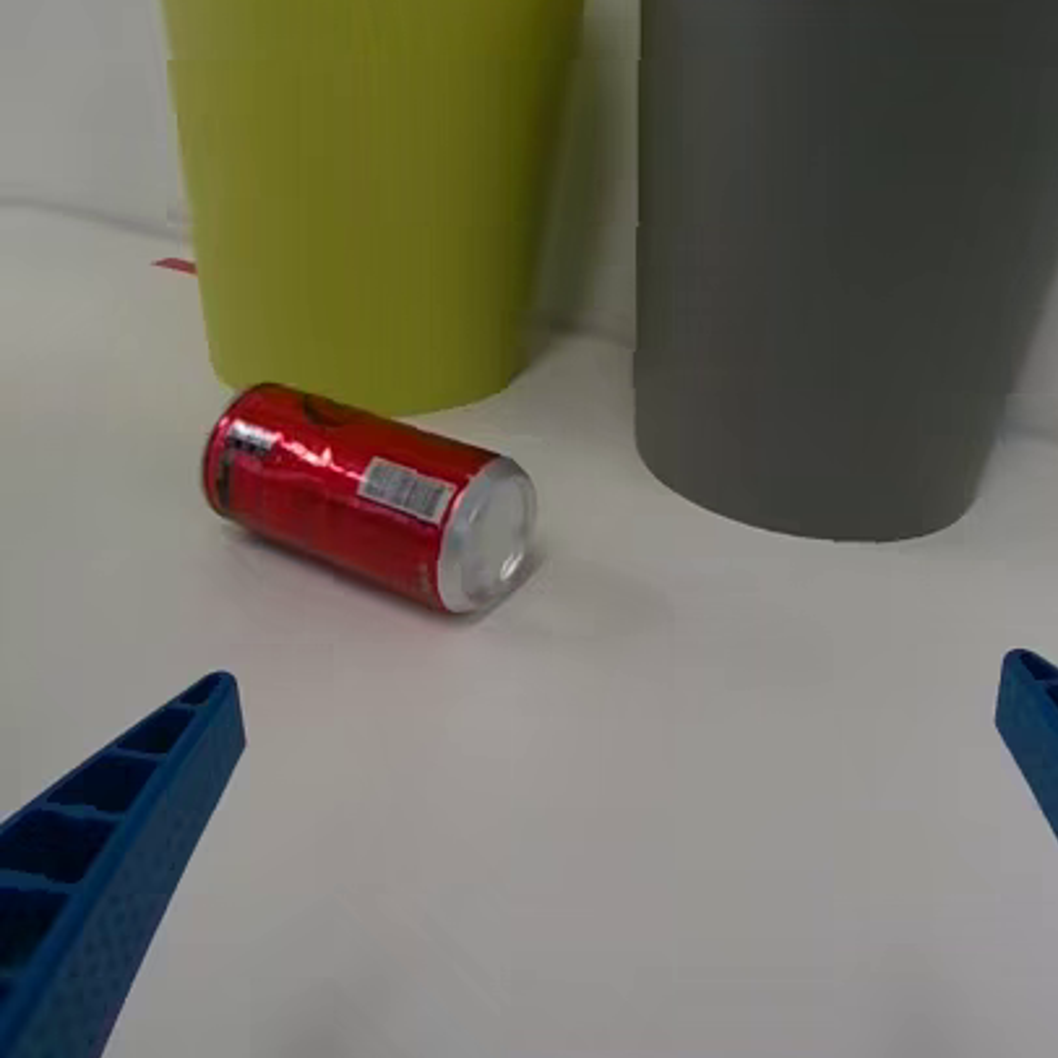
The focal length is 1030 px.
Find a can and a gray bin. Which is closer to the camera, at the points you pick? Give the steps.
Can: at (441, 525), depth ≈ 30.8 cm
Gray bin: at (853, 194), depth ≈ 34.7 cm
Depths: 30.8 < 34.7
Closer: can
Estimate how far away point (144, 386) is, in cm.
47.0
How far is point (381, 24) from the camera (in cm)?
38.6
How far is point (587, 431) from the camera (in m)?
0.48
